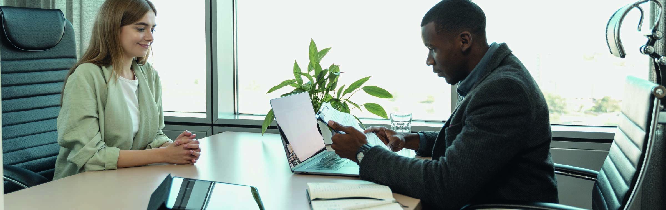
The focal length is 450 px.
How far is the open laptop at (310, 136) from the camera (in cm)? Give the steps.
Edges: (270, 100), (358, 175)
Physical size ≈ 37.2 cm
Apparent size = √((358 - 270)² + (175 - 100)²) = 116 px
Distance = focal length · physical size / apparent size = 450 · 37.2 / 116 = 144.3 cm
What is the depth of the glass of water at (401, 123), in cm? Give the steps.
Edges: (389, 119), (412, 119)
Physical size ≈ 8.8 cm
Apparent size = 412 - 389 = 23 px
Distance = focal length · physical size / apparent size = 450 · 8.8 / 23 = 172.2 cm
